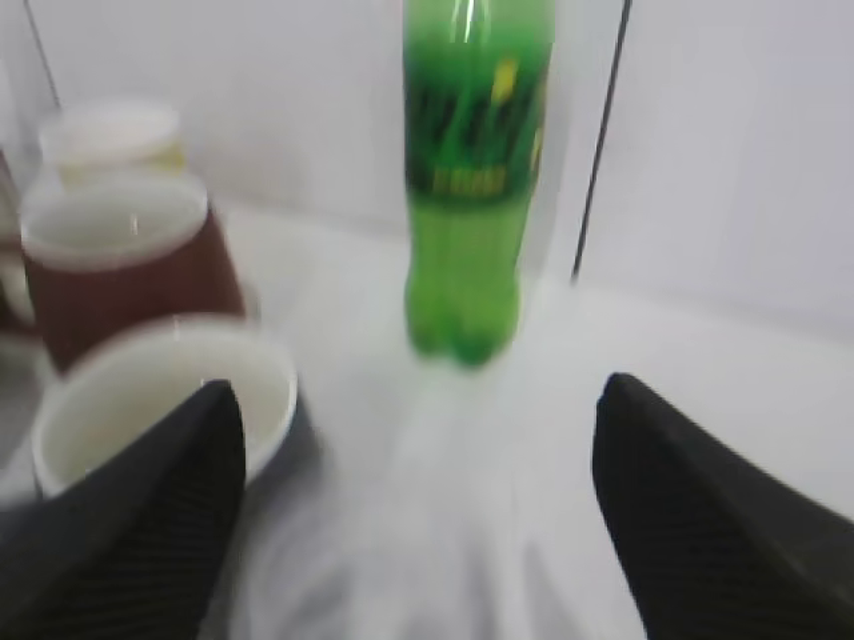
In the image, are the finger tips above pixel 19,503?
Yes.
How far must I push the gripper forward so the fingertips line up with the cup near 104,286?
Close to 14.2 centimetres.
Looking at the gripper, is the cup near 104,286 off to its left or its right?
The cup near 104,286? left.
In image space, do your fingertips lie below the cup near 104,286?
Yes.
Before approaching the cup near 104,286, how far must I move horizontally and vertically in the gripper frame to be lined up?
You'd move 12.3 centimetres left and 3.1 centimetres down.
